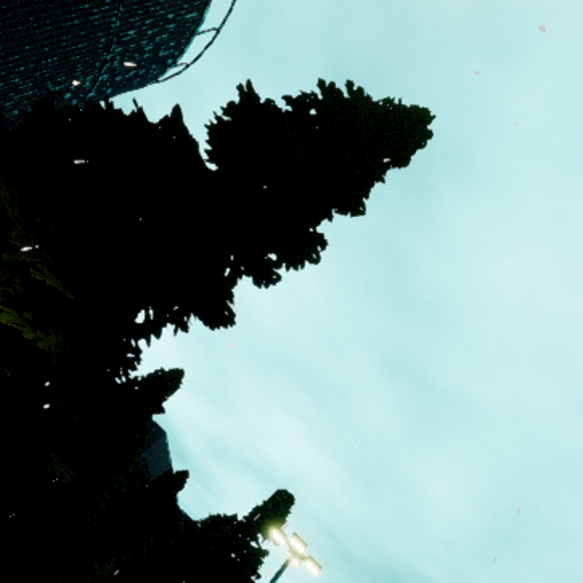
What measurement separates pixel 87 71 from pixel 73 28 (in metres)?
1.86

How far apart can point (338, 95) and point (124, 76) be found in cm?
633

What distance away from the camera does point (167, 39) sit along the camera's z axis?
556 inches

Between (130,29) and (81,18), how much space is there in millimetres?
1677

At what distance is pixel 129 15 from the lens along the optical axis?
12.1 metres

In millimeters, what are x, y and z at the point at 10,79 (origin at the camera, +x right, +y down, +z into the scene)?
(-6188, -4714, 11213)

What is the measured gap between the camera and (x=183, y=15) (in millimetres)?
13560

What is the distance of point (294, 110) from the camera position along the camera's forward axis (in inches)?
512

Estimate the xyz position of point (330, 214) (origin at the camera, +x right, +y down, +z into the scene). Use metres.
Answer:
(1.03, -2.07, 13.48)

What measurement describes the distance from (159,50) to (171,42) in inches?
15.5

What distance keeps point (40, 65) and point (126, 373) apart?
775cm

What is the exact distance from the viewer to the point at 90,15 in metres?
11.2

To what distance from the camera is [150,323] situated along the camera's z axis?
1025 centimetres

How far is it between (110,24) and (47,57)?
1.66 meters

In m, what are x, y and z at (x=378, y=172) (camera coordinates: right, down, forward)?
(2.53, -3.48, 14.75)

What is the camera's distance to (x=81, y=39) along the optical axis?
458 inches

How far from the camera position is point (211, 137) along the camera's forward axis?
10.9 m

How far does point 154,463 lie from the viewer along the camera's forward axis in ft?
150
